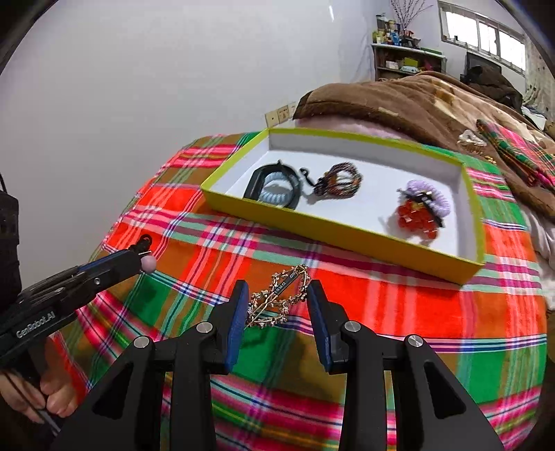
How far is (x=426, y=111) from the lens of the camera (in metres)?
0.350

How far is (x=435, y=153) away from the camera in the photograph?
18.6cm

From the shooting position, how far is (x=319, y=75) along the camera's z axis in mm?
1113

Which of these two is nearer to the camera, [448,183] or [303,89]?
[448,183]

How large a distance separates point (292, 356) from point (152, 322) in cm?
12.8

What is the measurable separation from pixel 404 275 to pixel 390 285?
0.016 m

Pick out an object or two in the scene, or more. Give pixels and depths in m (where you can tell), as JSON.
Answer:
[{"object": "brown blanket", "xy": [416, 101], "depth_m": 0.372}, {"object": "yellow-green box", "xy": [342, 236], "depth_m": 0.159}, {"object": "gold beaded hair clip", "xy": [279, 300], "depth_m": 0.150}, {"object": "lilac coil tie", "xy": [442, 204]}, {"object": "dark beaded bracelet", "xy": [338, 180]}, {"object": "white wall", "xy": [139, 104], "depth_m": 0.569}]

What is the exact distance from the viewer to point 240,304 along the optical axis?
97mm

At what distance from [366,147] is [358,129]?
5.72 inches

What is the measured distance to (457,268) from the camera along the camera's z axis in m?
0.113

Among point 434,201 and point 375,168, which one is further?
point 375,168

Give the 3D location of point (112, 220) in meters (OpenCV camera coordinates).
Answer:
(-0.674, -0.054, 0.694)

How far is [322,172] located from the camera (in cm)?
24.5

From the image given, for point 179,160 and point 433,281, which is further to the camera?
point 179,160

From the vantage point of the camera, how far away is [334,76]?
1.199 meters

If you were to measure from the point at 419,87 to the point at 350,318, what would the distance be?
0.717 meters

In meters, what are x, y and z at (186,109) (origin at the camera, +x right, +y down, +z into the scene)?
(-0.372, -0.514, 0.722)

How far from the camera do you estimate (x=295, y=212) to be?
0.165 meters
